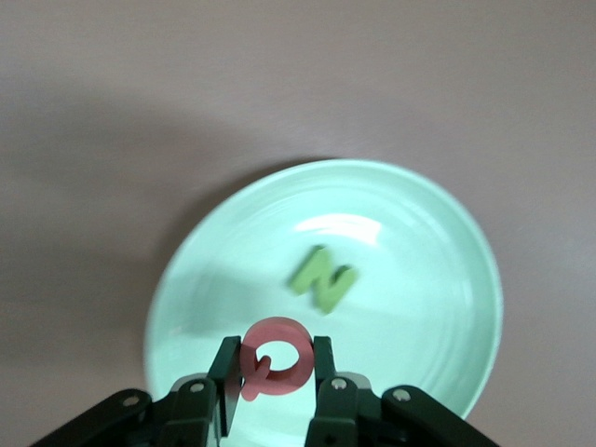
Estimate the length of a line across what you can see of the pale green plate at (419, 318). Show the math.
Real size ≈ 18.5 cm
Edges: (164, 274), (500, 292)
Size in the image = √((500 − 164)² + (292 − 274)²) = 336 px
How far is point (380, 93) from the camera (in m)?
0.202
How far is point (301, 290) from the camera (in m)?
0.201
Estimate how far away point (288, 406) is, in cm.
21.3
